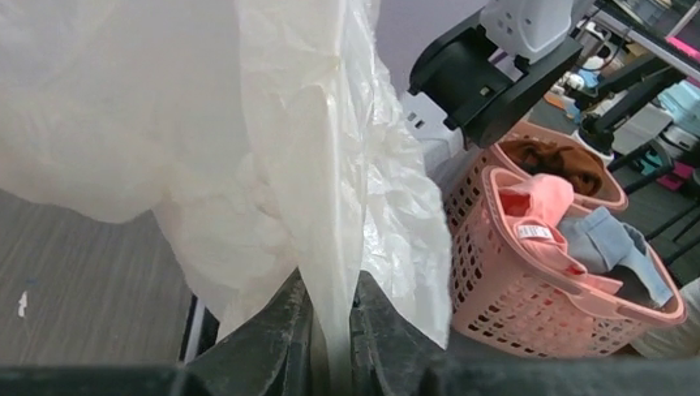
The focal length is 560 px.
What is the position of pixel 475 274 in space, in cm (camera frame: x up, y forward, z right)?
(-9.8, 72.8, 16.1)

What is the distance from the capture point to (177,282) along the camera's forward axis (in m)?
0.621

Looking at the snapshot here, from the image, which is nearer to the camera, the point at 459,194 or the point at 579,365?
the point at 579,365

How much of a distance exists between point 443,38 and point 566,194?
0.338 meters

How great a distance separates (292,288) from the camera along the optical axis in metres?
0.120

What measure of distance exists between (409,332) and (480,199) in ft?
2.219

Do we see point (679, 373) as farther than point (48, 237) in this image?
No

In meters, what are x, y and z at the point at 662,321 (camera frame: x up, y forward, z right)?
(-0.152, 0.694, 0.386)

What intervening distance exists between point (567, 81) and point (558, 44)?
2.650ft

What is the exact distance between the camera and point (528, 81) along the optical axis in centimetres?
47.6

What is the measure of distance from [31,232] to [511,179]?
0.600m

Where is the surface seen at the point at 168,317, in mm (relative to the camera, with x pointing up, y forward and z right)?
(-125, 583, -190)

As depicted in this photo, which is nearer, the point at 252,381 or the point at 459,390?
the point at 459,390

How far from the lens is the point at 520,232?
664mm

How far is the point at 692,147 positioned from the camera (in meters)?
4.126

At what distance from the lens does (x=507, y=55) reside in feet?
1.623

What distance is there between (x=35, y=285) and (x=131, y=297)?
3.54 inches

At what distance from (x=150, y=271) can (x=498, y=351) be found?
0.470m

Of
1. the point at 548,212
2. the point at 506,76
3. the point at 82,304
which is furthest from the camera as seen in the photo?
the point at 548,212

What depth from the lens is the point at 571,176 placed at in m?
0.927

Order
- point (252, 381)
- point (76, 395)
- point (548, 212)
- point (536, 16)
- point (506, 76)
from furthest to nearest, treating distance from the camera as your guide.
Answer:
point (548, 212)
point (506, 76)
point (536, 16)
point (252, 381)
point (76, 395)

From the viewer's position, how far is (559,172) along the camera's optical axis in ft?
3.090

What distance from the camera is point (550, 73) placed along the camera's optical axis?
48.6 cm
